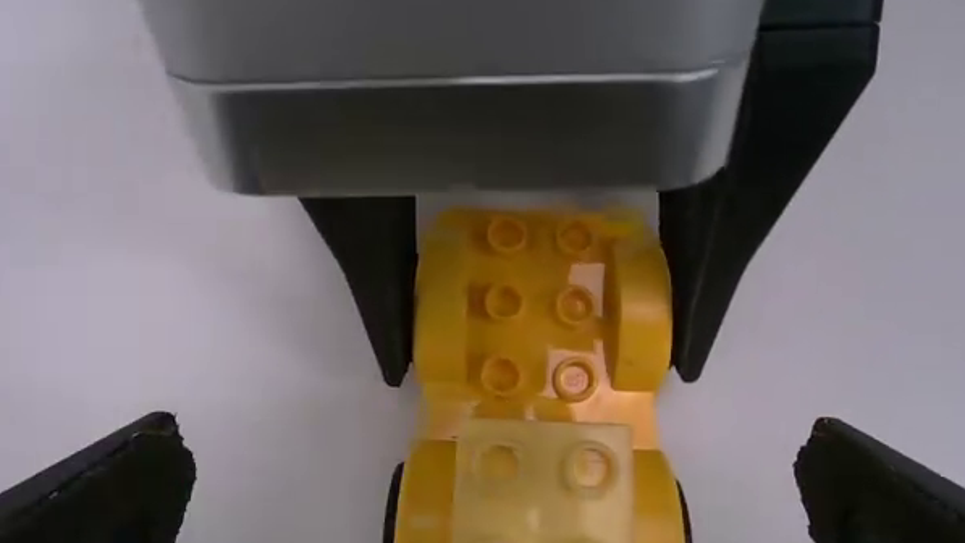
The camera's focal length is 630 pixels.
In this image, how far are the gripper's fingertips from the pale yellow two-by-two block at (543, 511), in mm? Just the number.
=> 26
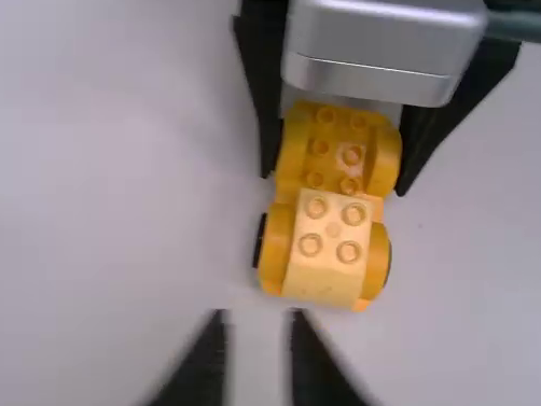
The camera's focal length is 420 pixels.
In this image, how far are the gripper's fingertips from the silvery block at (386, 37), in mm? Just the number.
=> 76
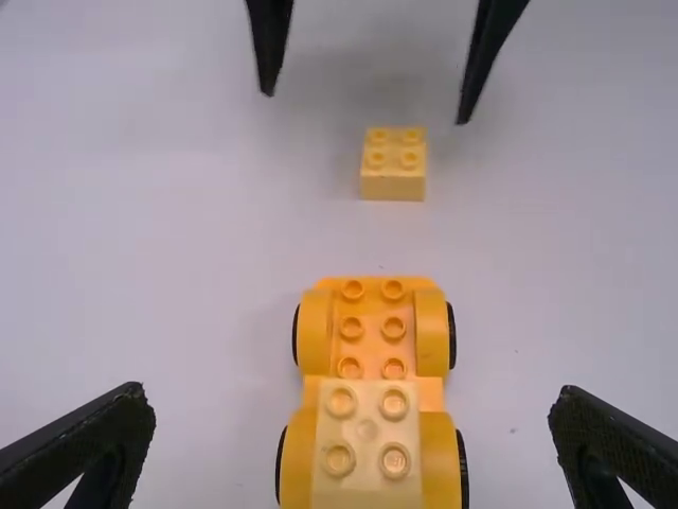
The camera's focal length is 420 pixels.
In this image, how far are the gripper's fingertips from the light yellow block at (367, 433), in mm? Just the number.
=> 34
